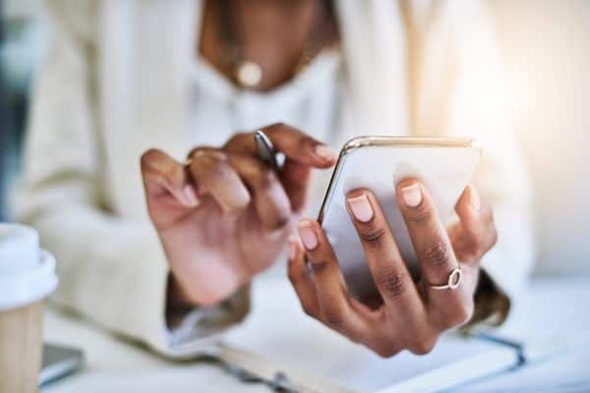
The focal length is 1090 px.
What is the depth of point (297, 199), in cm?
71.8
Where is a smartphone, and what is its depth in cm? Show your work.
Location: (383, 180)
Edge pixels: (334, 251), (446, 139)
Size in pixels = sqrt((446 - 334)**2 + (251 - 139)**2) = 158 px
True size ~ 8.4 cm
Depth = focal length * true size / size in pixels = 1090 * 8.4 / 158 = 57.9 cm
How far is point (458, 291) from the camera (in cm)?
60.9
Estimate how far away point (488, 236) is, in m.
0.625
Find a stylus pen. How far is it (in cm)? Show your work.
Location: (266, 150)
Edge pixels: (257, 131), (277, 171)
Size in pixels = sqrt((277 - 257)**2 + (171 - 131)**2) = 45 px
True size ~ 2.7 cm
Depth = focal length * true size / size in pixels = 1090 * 2.7 / 45 = 65.4 cm
